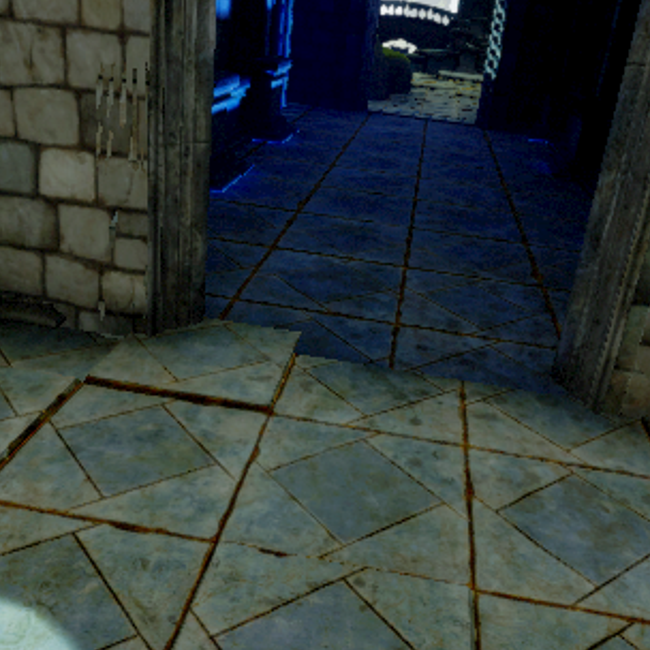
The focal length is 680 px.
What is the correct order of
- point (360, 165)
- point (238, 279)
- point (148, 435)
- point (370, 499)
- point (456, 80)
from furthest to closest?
point (456, 80) → point (360, 165) → point (238, 279) → point (148, 435) → point (370, 499)

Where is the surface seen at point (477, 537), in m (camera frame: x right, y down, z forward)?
(0.69, 0.93, 3.12)

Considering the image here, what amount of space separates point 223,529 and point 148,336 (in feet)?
5.67

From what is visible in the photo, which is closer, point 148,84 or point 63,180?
point 148,84

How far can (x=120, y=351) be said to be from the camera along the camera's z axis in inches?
166

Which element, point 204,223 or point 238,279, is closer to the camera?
point 204,223

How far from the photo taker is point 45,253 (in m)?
4.29

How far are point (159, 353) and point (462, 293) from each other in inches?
101

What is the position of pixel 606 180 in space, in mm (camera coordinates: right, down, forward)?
(1619, -838, 3806)

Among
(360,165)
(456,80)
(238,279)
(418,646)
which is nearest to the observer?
(418,646)

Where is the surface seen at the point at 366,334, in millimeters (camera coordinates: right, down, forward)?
(297, 47, 4758)

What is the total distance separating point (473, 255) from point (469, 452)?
10.5ft

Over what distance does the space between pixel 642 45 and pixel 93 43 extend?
2990 mm

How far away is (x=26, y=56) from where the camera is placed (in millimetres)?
3790

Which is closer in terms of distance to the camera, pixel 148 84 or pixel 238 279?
pixel 148 84

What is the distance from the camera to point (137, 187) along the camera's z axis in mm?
4016

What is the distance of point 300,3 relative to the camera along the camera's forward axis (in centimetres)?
1358

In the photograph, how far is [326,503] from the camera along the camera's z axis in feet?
10.6

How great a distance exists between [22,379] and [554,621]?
2894 mm

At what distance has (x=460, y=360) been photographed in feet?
14.9

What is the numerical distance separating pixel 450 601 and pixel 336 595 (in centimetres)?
44

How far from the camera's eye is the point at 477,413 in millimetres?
4026

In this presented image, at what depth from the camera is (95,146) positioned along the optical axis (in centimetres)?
396
